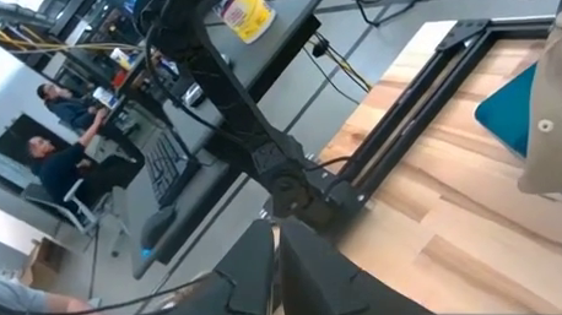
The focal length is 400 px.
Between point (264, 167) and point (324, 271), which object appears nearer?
point (324, 271)

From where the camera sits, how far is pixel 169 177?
40.04 inches

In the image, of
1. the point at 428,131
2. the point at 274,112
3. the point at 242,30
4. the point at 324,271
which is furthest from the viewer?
the point at 274,112

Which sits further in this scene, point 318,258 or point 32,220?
point 32,220

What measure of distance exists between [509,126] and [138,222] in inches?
34.14

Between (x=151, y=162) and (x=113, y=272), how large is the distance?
2515mm

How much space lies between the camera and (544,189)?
32.1 centimetres

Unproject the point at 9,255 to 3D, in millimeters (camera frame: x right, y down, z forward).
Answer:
(-3201, 1154, 4297)

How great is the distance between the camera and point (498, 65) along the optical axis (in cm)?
58.8

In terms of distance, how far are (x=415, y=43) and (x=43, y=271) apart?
4884 millimetres

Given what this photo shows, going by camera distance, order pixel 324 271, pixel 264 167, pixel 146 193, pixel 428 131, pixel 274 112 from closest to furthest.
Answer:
pixel 324 271
pixel 264 167
pixel 428 131
pixel 146 193
pixel 274 112

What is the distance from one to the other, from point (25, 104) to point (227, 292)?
5262 millimetres

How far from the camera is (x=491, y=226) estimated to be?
45.5cm

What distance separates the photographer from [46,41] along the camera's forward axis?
424.7cm

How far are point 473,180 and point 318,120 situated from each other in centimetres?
200.1

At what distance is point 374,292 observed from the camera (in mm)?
67

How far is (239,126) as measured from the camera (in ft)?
1.689

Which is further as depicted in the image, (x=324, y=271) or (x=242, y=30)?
(x=242, y=30)

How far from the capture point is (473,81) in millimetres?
606

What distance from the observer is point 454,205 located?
1.644 ft

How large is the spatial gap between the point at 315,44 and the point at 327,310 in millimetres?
1258

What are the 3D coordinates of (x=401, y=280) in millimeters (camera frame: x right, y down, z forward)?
(143, 147, 488)

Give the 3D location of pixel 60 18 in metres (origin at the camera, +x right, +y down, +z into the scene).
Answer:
(-2.493, -1.572, 4.269)
